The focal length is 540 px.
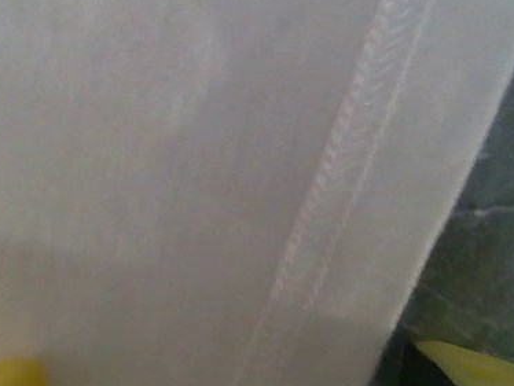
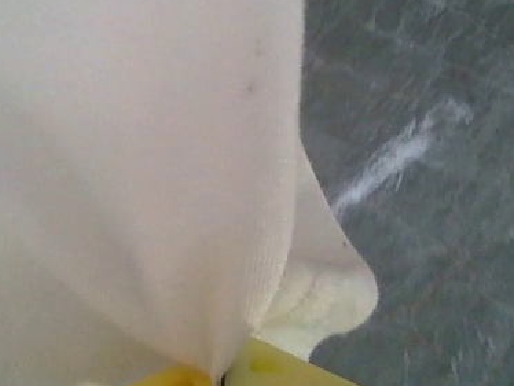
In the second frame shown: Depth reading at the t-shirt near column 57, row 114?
9.6 cm

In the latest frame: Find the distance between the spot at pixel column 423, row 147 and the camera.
11.4 cm

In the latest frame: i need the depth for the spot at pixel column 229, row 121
10.2 cm

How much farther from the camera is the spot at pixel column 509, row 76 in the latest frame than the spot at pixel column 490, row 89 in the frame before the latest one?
3.0 cm

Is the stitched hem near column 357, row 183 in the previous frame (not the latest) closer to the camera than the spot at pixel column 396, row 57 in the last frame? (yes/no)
yes

